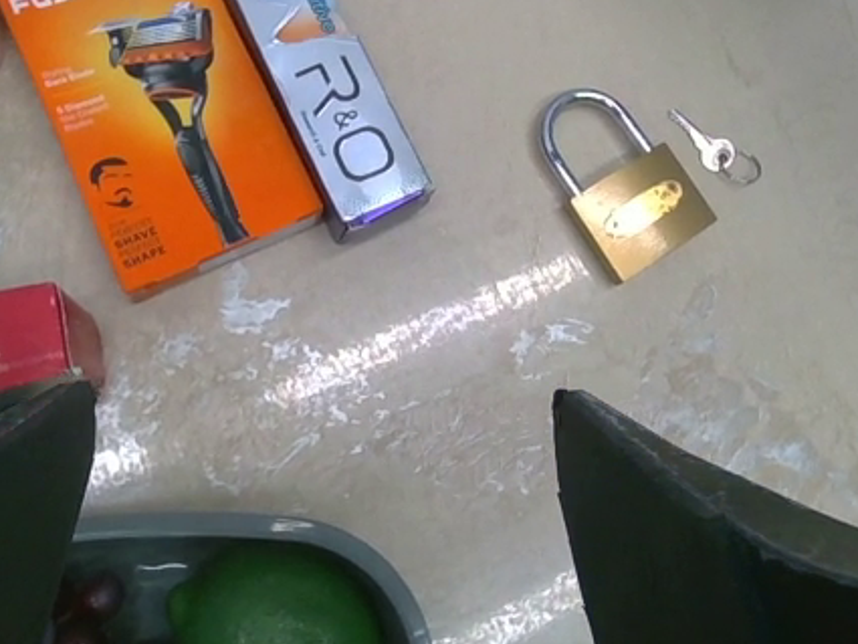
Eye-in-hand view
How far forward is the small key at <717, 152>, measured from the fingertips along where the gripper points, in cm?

Still 25.8 cm.

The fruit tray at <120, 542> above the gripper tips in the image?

No.

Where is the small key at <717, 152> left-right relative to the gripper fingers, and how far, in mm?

Roughly 206 mm to the right.

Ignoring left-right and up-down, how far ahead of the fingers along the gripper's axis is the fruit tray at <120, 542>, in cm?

I'd say 4.1 cm.

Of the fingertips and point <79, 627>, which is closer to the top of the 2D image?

The fingertips are nearer the top of the 2D image than point <79, 627>.

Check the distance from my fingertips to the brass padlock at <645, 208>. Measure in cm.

About 30.2 cm straight-line.

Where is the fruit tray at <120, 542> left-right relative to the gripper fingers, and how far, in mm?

Around 83 mm to the left.

